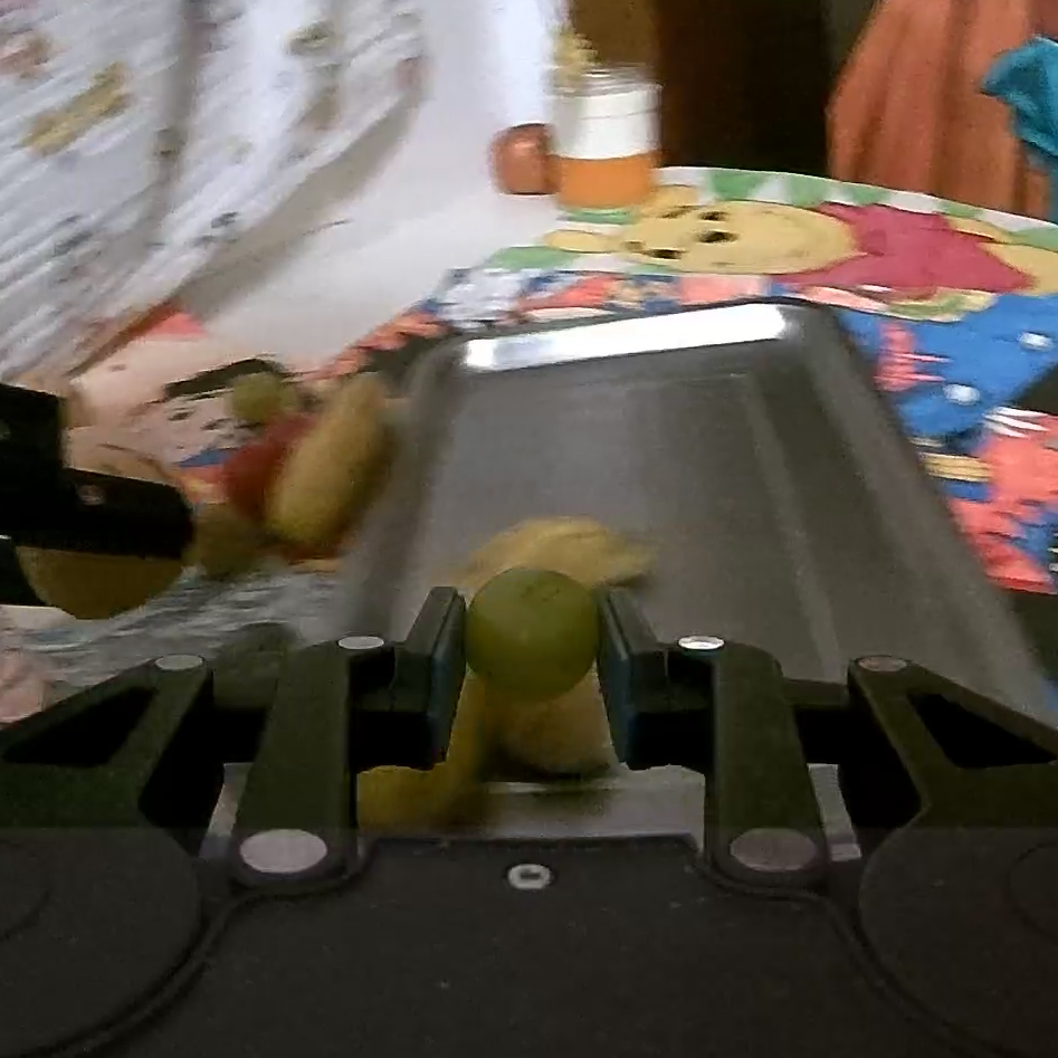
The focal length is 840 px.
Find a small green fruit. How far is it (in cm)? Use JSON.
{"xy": [530, 629], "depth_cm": 12.6}
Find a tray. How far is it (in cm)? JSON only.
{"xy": [701, 422], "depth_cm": 34.5}
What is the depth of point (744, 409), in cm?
34.8
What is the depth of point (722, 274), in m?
0.48
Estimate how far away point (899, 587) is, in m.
0.24
